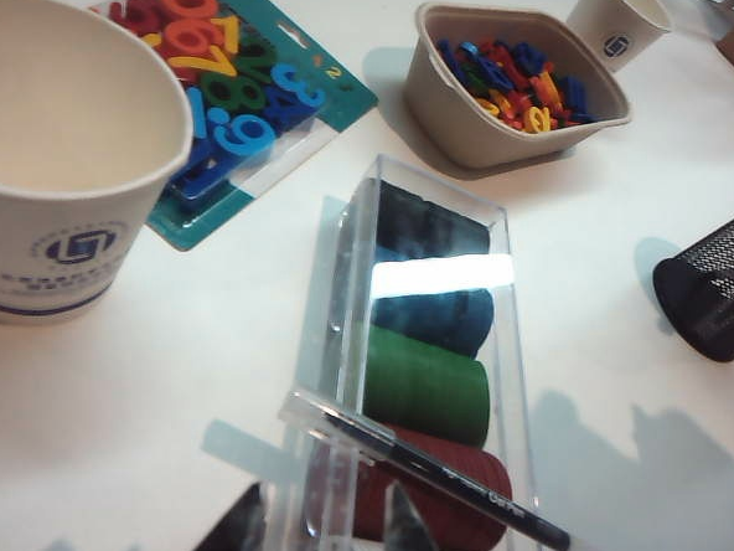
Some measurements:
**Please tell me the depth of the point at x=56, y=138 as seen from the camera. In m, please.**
0.195 metres.

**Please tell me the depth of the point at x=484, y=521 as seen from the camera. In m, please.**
0.193 metres.

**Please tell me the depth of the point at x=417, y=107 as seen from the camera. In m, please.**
0.356 metres.

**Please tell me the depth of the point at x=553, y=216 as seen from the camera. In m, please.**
0.382 metres.

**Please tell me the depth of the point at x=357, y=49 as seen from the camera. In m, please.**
0.377 metres.

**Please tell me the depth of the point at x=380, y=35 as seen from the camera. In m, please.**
0.398 metres.

